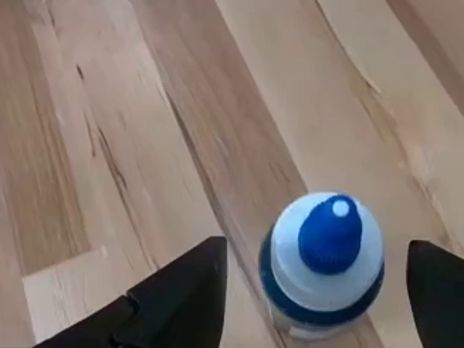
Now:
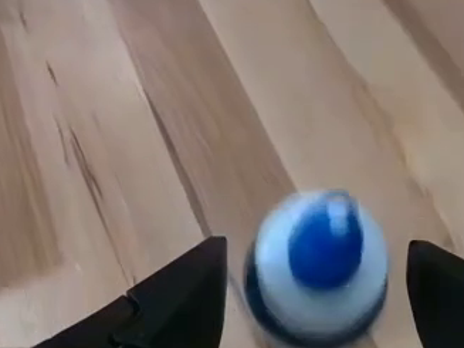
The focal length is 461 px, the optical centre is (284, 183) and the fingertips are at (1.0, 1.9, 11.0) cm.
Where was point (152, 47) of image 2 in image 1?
[173, 49]
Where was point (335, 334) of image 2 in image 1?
[337, 314]
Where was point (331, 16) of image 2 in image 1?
[340, 23]
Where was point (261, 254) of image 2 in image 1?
[275, 244]
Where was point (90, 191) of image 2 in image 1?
[115, 182]
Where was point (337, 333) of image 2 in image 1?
[338, 313]
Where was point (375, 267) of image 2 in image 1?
[372, 257]
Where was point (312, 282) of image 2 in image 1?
[317, 272]
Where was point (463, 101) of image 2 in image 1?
[463, 105]
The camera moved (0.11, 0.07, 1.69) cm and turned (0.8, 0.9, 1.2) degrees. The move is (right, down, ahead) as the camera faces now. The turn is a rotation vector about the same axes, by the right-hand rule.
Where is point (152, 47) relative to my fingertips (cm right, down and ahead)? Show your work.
Same point in image 1: (173, 49)
Lens distortion: small
With the camera's turn undone = (173, 49) rotated by (-0.8, -0.9, -1.2) degrees = (163, 58)
Shift in x = 163 − 152 = 11 px
Pixels from centre = 163 − 284 = -121 px
Depth = (focal length × move right − pixels from centre × move ahead) ÷ shift = (461 × 0.11 − (-121) × 1.69) ÷ 11 = (50.71 − (-204.49)) ÷ 11 = 255.2 ÷ 11 = 23.2 cm
Right of the camera = (x − centre x) × depth ÷ focal length = (152 − 284) × 23.2 ÷ 461 = -6.6 cm
Down from the camera = (y − centre y) × depth ÷ focal length = (47 − 183) × 23.2 ÷ 461 = -6.8 cm
Offset = (right, down, depth) − fingertips = (-6.6, -6.8, 23.2) − (1.0, 1.9, 11.0) = (-7.6, -8.7, 12.2) cm
Would the fingertips close on that exact spot? no
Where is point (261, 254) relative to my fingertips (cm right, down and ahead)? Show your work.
Same point in image 1: (275, 244)
Lens distortion: small
With the camera's turn undone = (275, 244) rotated by (-0.8, -0.9, -1.2) degrees = (269, 251)
Shift in x = 269 − 261 = 8 px, too small to triangulate
Depth ≈ 9.2 cm
Right of the camera = (x − centre x) × depth ÷ focal length = (261 − 284) × 9.2 ÷ 461 = -0.5 cm
Down from the camera = (y − centre y) × depth ÷ focal length = (254 − 183) × 9.2 ÷ 461 = 1.4 cm
Offset = (right, down, depth) − fingertips = (-0.5, 1.4, 9.2) − (1.0, 1.9, 11.0) = (-1.5, -0.5, -1.8) cm
Would the fingertips close on that exact spot? maybe
